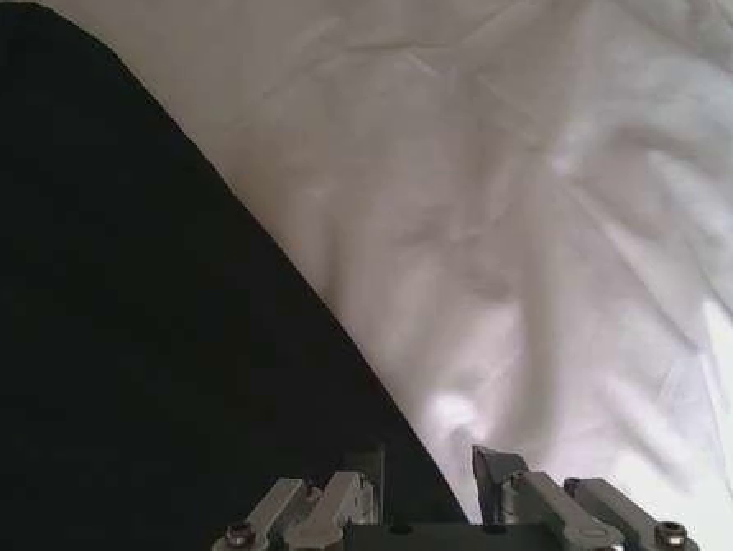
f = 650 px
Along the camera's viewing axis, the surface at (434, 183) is 34.0 cm out.
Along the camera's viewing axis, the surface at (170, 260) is 31.7 cm out.
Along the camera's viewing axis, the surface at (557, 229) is 31.8 cm out.
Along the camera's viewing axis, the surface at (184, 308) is 30.3 cm out.
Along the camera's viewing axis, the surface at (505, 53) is 39.6 cm out.
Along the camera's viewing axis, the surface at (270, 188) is 34.3 cm out.
